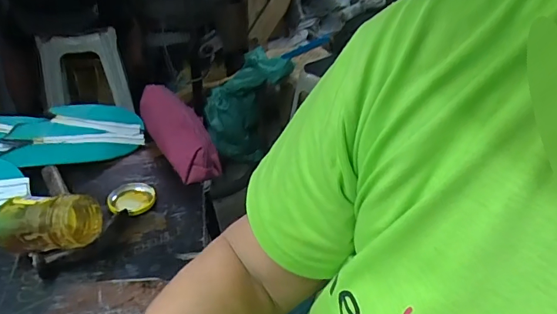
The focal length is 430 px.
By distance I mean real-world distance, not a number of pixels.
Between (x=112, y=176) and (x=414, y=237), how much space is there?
50.0 cm

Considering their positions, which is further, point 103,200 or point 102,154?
point 102,154

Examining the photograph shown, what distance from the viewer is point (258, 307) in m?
0.354

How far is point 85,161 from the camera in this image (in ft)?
2.047

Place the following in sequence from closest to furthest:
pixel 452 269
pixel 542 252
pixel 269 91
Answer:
pixel 542 252 → pixel 452 269 → pixel 269 91

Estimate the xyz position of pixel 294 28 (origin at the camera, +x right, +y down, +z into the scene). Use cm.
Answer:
(6.8, -56.4, 188.6)

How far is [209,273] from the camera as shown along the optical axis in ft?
1.109

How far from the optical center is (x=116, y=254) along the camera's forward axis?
0.501m

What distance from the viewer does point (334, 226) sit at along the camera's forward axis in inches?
10.33

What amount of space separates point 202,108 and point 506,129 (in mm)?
1655

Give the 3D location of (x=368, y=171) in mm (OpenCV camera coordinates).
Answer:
(48, 8, 231)

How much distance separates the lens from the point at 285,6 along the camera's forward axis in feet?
5.889

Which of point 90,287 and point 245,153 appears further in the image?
point 245,153

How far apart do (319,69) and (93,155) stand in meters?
0.846

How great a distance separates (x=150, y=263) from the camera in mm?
488

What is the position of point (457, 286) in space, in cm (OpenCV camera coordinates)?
(8.2, 5.9, 19.6)

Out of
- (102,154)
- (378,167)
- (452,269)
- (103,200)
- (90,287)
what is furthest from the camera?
(102,154)

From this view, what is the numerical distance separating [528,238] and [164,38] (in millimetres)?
1964

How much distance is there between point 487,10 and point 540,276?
0.395ft

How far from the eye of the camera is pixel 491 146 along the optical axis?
18.5 cm

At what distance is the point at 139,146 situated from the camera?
0.678 metres

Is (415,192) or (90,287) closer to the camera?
(415,192)

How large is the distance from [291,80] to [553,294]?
1486mm
